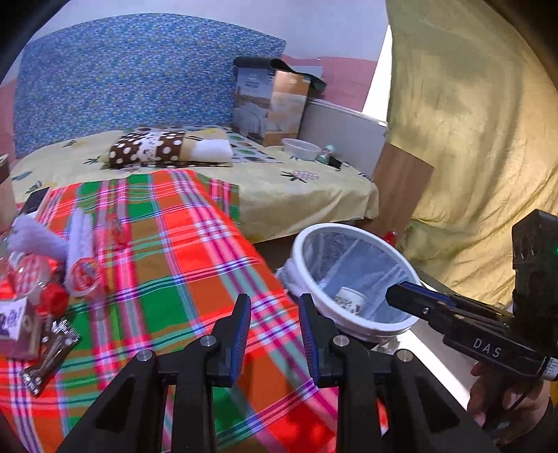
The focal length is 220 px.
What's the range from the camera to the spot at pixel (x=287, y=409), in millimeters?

I'd estimate 138 mm.

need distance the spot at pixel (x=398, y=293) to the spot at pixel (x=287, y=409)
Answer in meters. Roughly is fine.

Just about 0.13 m.

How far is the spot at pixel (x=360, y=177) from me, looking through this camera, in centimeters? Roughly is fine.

The spot at pixel (x=360, y=177) sits about 103 cm away.

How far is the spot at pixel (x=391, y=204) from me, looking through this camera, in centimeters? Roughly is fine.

I'd estimate 100 cm.

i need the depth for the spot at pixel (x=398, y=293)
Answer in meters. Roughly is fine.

Depth: 0.15 m.

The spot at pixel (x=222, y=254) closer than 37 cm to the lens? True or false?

True

